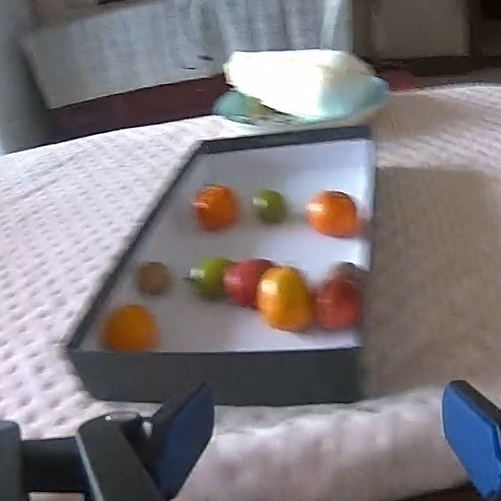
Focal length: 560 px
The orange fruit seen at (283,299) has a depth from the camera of 0.330 m.
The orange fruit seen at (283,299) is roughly 0.033 m across.
